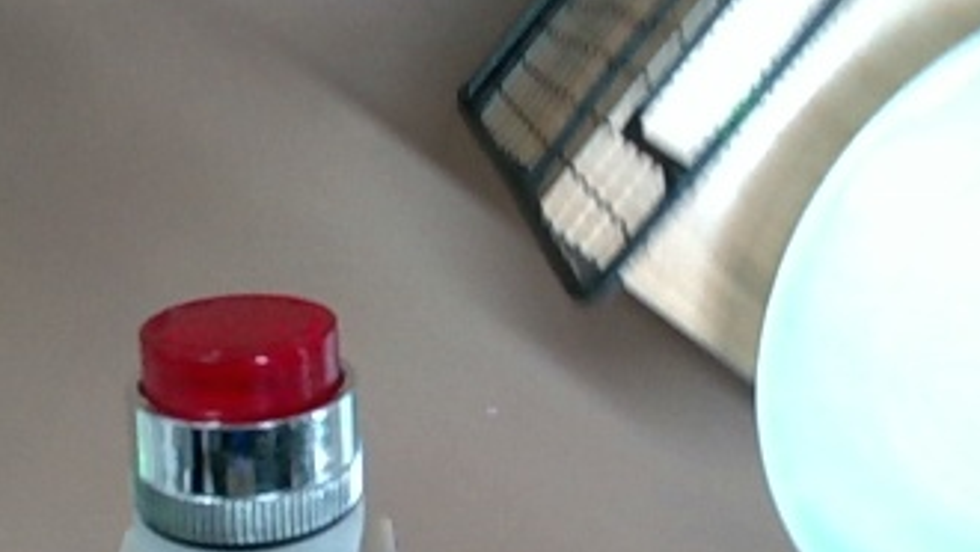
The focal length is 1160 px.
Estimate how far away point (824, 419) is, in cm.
29.0
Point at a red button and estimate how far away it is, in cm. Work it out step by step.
Position in the image: (224, 357)
Opposite edges: (145, 365), (337, 352)
Span in pixels = √((337 - 145)² + (365 - 352)²) = 192 px
True span ≈ 2.1 cm
Depth = focal length · true span / span in pixels = 1160 · 2.1 / 192 = 12.7 cm
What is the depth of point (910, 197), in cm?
28.1
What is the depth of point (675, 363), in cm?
47.2
